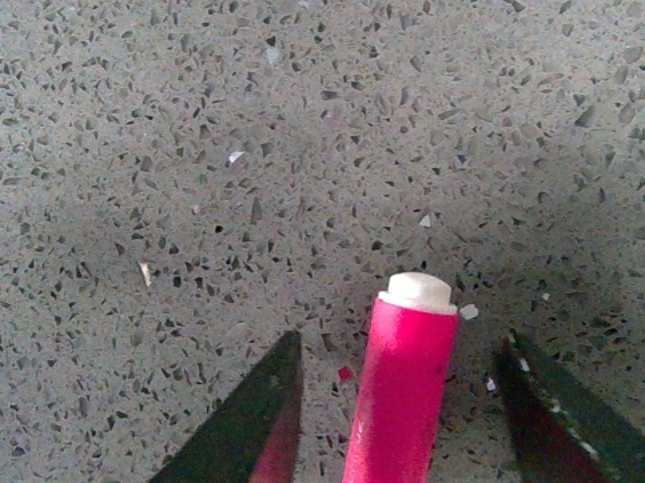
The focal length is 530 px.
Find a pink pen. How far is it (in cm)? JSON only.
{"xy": [415, 319], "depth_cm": 9.7}
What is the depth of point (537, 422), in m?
0.082
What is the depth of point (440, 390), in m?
0.100
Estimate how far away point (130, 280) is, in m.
0.122
